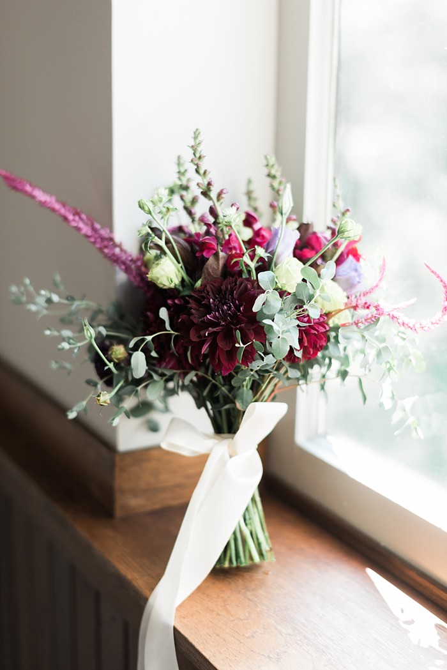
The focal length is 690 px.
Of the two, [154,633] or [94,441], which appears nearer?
[154,633]

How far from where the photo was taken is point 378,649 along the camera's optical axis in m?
0.78

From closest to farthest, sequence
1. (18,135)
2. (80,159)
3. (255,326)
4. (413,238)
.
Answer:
(255,326) < (413,238) < (80,159) < (18,135)

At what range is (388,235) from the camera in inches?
36.4

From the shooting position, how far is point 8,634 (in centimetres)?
161

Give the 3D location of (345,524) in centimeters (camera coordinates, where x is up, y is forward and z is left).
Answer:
(-27, 100, -18)

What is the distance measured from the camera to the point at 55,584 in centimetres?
134

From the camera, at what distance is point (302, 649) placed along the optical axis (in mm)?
783

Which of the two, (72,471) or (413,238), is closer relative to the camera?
(413,238)

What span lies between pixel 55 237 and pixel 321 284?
0.63 metres

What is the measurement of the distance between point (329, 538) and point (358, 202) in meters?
0.49

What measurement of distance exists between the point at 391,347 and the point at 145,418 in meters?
0.39

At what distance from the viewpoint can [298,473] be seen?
110 centimetres

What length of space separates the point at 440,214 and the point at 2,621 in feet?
4.52

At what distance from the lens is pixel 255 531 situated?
3.02ft

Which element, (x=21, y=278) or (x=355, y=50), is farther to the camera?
(x=21, y=278)

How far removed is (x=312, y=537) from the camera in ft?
3.34

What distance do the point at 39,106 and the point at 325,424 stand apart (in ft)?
2.40

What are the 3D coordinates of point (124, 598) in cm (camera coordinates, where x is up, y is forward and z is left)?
(-36, 95, 13)

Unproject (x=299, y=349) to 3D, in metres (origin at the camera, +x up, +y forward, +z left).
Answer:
(-0.01, 0.72, -0.08)

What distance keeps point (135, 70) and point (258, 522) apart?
638 mm

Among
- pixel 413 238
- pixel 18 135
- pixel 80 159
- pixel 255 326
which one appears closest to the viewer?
pixel 255 326

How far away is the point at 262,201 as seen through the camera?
1.09 metres
